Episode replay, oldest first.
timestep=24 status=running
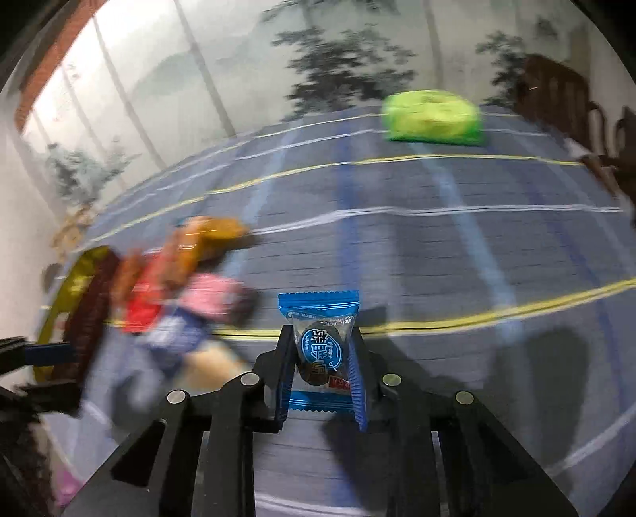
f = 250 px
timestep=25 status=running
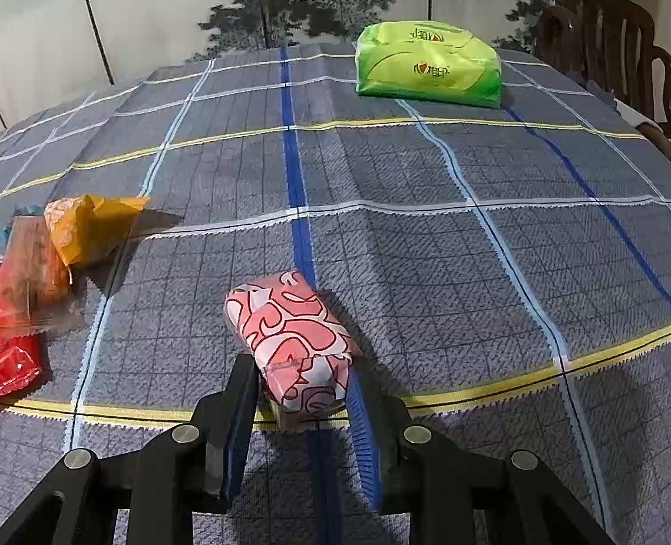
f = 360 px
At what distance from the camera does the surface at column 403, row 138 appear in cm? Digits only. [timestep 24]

29.2

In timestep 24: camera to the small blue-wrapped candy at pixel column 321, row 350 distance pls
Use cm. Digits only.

9.8

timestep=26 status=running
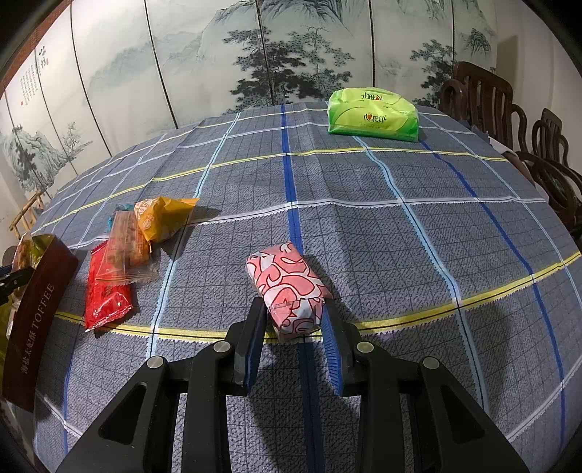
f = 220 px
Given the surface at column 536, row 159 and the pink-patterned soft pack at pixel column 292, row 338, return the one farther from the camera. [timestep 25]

surface at column 536, row 159

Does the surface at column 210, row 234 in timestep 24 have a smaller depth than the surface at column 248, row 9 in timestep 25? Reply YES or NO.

YES

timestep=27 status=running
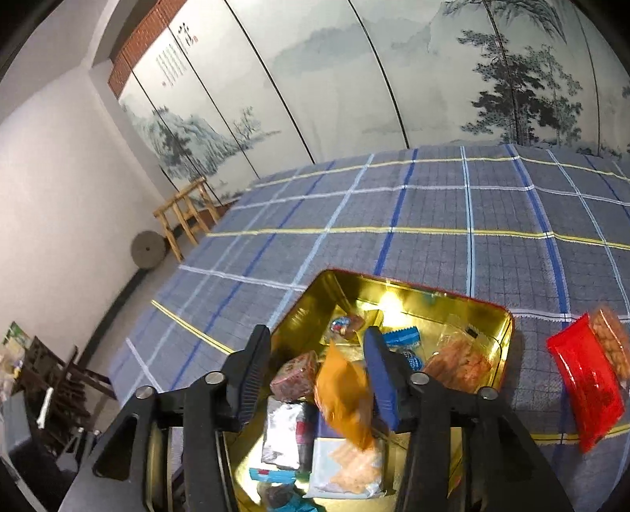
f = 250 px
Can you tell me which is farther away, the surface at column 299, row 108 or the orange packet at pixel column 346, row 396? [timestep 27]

surface at column 299, row 108

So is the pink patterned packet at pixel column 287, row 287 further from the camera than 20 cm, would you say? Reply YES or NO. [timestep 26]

NO

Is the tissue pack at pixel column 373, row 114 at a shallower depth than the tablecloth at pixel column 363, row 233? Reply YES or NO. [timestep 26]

NO

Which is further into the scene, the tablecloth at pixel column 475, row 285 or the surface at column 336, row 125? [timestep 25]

surface at column 336, row 125

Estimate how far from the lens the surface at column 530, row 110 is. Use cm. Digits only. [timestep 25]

29.9

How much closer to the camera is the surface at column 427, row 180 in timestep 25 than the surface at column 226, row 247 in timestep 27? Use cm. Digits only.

26.9

